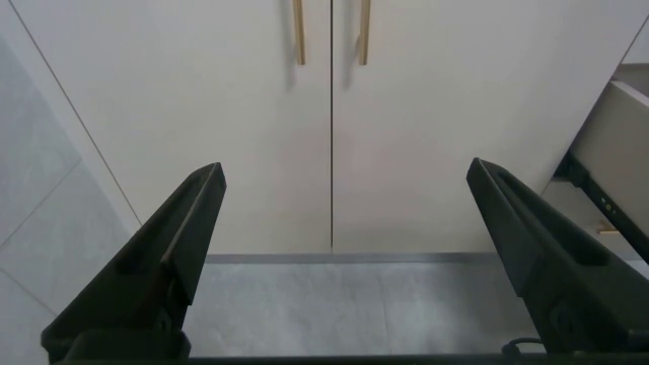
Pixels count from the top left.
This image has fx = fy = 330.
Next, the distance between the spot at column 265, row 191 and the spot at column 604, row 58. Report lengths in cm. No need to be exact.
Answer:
58 centimeters
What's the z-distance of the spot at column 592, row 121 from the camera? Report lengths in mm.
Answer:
540 millimeters
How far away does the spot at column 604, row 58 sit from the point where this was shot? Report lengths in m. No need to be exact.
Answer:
0.46 meters
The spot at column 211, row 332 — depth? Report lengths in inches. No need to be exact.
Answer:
30 inches
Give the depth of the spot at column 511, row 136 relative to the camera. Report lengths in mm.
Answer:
555 millimeters
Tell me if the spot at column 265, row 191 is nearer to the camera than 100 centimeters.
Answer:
yes
